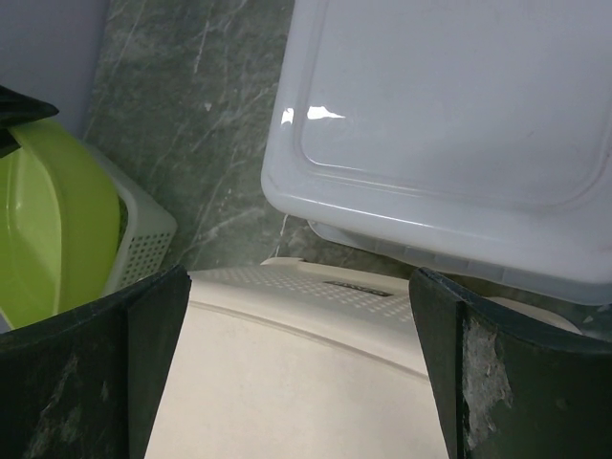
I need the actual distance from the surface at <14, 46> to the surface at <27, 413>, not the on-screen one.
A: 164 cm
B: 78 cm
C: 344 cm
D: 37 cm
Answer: B: 78 cm
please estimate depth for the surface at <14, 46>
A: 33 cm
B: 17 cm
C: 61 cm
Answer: C: 61 cm
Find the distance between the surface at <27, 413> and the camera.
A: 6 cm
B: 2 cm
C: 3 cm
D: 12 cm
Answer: A: 6 cm
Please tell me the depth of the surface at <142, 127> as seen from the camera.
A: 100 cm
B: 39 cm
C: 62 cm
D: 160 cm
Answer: C: 62 cm
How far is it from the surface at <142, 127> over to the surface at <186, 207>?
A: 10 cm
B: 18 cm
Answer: B: 18 cm
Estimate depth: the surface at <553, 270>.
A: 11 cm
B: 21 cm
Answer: B: 21 cm
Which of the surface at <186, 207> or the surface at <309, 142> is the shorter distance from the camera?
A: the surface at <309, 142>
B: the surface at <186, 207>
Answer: A: the surface at <309, 142>
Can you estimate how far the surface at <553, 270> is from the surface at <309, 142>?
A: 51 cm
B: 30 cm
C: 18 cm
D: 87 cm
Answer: C: 18 cm
